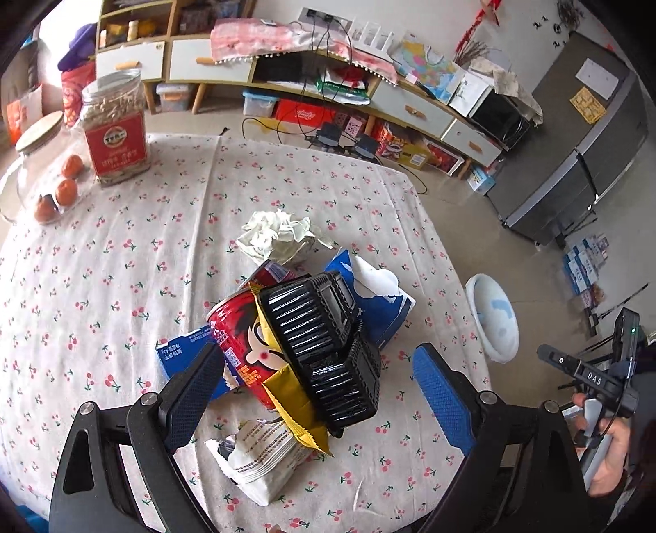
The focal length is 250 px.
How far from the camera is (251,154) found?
0.361 m

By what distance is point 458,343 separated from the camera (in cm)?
31.6

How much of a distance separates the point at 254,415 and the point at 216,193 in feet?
0.877

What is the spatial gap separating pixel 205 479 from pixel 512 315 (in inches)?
24.02

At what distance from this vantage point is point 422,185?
1203mm

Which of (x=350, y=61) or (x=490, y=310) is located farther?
(x=350, y=61)

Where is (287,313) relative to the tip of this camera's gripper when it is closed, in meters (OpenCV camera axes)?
(-0.019, -0.014, 0.013)

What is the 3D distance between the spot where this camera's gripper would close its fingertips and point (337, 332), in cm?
1.8

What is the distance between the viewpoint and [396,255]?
0.356m

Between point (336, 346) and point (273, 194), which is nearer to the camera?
point (336, 346)

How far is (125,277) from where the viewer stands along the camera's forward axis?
20.7cm

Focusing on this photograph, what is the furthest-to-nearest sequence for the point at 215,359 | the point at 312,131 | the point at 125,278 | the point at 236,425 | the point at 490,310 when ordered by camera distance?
the point at 312,131
the point at 490,310
the point at 125,278
the point at 236,425
the point at 215,359

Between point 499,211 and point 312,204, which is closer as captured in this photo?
point 312,204

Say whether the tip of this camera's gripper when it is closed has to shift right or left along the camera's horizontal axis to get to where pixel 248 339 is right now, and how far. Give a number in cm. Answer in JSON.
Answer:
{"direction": "left", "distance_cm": 4.8}

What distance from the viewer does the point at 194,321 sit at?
21.7 cm

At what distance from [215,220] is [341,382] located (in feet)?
0.776

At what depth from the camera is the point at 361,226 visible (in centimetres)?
36.1

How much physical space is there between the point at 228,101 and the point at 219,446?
1382 millimetres

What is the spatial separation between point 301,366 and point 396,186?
0.417 metres

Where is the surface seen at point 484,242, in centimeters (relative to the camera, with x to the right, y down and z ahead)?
(92.3, -19.4, 119.2)

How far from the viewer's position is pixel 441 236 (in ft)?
3.379

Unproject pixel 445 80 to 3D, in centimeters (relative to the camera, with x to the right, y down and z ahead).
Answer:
(69.6, -109.4, 95.0)

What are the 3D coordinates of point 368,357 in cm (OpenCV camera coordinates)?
(3.6, 6.1, 18.0)

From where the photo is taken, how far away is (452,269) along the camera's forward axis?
403 millimetres

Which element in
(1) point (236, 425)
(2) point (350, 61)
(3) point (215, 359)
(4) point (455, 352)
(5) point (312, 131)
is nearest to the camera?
(3) point (215, 359)

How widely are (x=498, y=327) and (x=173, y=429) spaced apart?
0.617 meters

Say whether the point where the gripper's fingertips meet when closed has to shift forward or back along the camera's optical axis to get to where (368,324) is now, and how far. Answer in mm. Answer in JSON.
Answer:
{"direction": "forward", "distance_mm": 118}
